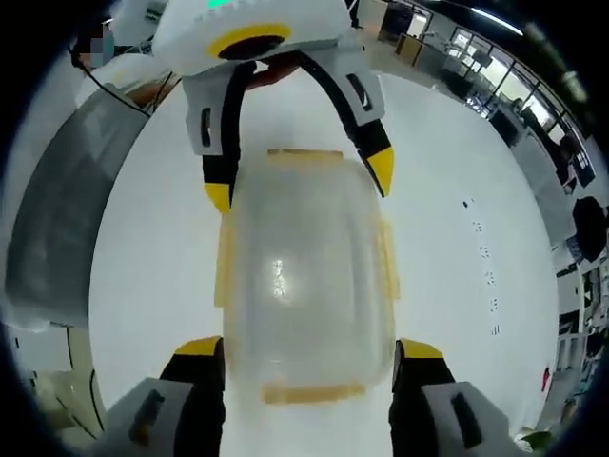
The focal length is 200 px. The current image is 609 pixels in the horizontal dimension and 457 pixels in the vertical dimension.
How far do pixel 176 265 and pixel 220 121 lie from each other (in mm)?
156

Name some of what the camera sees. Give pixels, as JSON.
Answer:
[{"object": "white counter", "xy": [485, 257]}]

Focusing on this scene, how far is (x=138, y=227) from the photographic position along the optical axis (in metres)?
0.193

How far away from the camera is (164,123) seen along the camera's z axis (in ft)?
0.874

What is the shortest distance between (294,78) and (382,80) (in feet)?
0.819

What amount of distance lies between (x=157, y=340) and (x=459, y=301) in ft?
1.184

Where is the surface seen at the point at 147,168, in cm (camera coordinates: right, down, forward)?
(-25.0, -11.6, 22.6)

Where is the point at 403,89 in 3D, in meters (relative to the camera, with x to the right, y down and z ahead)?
(0.272, -0.425, 0.382)

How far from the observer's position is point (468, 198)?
256mm

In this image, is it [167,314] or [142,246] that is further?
[142,246]

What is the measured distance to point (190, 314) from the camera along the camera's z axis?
16.8cm

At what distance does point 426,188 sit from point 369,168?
0.577 ft

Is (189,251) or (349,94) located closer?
(349,94)

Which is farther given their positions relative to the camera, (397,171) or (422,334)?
(397,171)

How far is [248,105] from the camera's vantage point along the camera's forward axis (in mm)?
286

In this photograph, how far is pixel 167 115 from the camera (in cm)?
27.6

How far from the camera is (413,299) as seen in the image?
0.630 ft

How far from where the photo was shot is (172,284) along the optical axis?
176 mm
